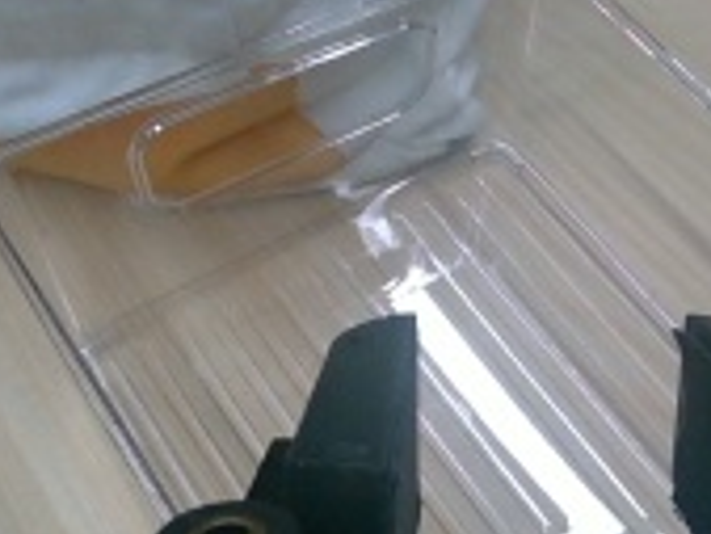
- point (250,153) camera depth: 27 centimetres
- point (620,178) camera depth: 30 centimetres
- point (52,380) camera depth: 26 centimetres
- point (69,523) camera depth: 23 centimetres
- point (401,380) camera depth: 9 centimetres
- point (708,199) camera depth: 30 centimetres
